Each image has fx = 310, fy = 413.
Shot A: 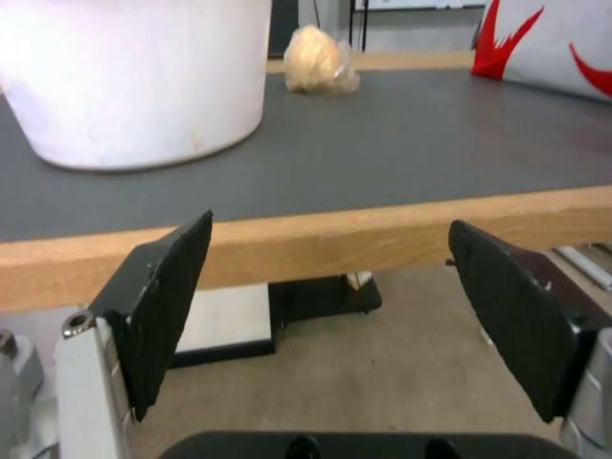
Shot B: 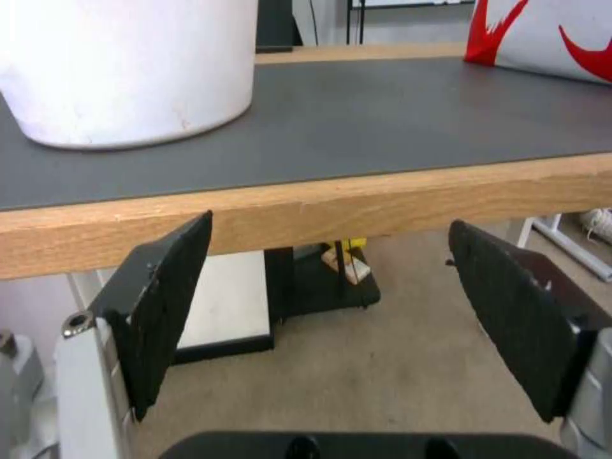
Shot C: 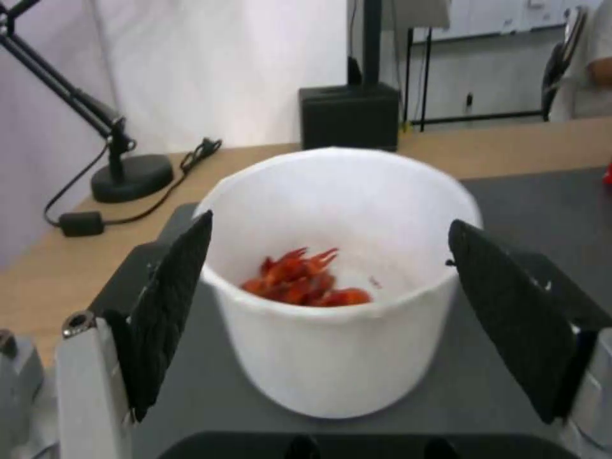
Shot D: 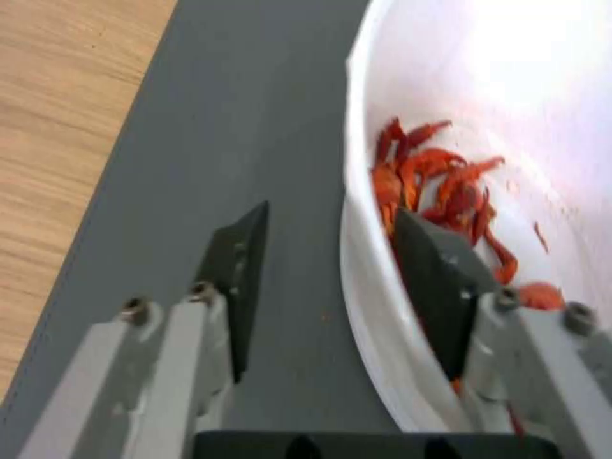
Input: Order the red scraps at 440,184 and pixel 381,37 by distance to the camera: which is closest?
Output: It's pixel 381,37.
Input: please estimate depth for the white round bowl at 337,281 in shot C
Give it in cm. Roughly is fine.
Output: Approximately 33 centimeters.
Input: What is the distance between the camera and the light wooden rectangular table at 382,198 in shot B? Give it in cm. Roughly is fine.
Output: That's 19 centimeters.
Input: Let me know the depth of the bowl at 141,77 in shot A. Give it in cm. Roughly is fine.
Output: Roughly 20 centimeters.
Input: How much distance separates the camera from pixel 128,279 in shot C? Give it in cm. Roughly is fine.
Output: Close to 9 centimeters.
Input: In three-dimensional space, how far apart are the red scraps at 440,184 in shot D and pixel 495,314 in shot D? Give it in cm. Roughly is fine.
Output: I get 13 centimeters.
